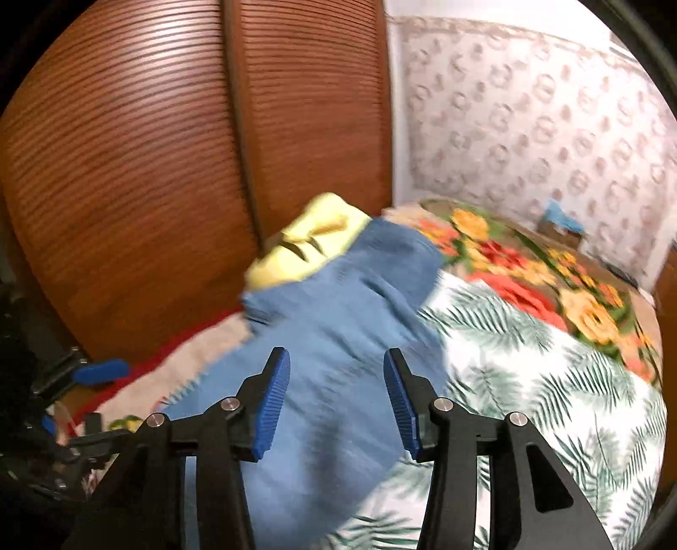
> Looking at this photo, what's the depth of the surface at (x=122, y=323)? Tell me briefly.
The camera is 19.6 inches from the surface at (x=122, y=323).
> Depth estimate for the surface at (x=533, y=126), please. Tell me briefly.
About 40.2 inches from the camera.
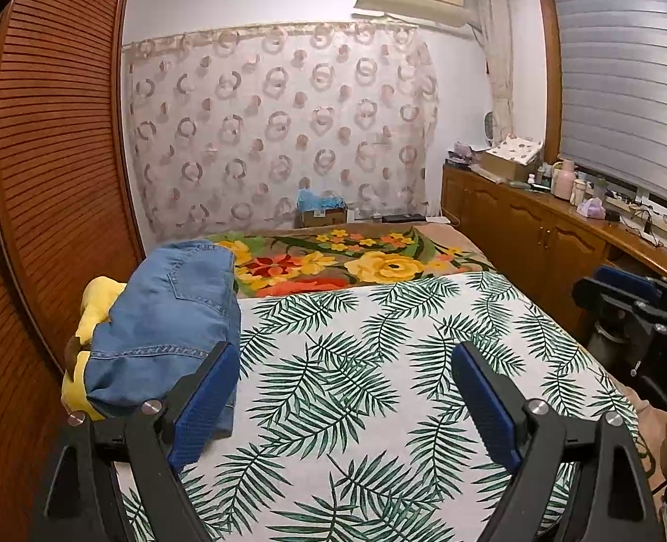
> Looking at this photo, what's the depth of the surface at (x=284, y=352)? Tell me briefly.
The camera is 15.4 inches from the surface at (x=284, y=352).
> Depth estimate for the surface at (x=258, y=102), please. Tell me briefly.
About 64.6 inches from the camera.
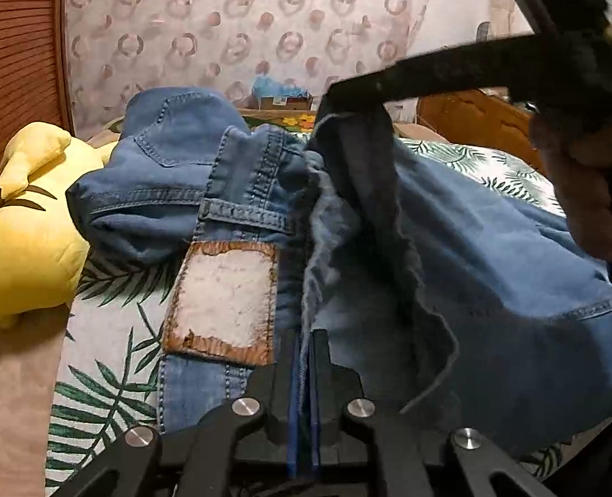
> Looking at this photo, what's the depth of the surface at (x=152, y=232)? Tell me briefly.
The camera is 7.7 inches from the surface at (x=152, y=232).
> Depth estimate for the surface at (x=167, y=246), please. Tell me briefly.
About 7.9 inches from the camera.
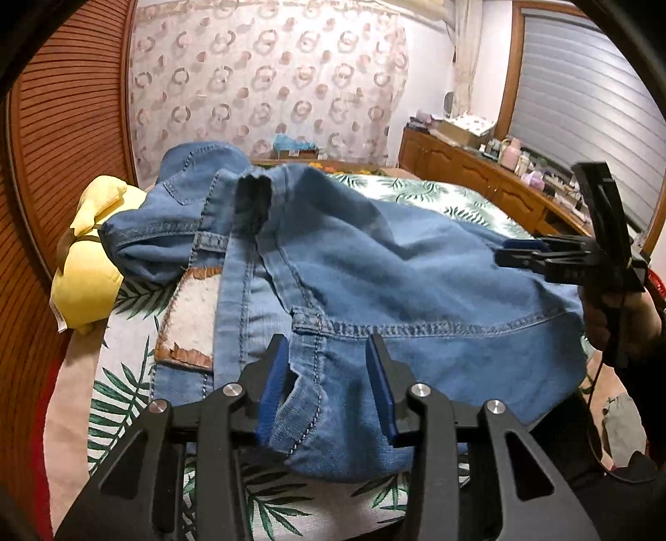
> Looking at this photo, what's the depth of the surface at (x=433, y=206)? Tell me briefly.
The camera is 15.4 inches from the surface at (x=433, y=206).
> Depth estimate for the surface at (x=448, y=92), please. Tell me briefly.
About 65.2 inches from the camera.
